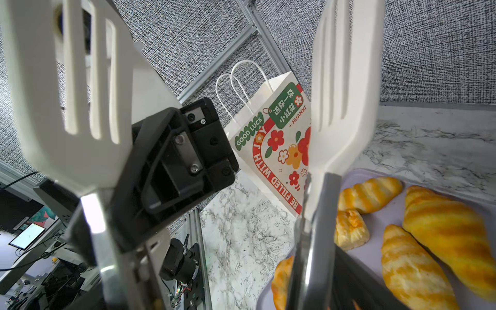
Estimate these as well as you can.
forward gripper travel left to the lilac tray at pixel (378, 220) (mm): 172
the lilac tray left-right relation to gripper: right
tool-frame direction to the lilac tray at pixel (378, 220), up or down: down
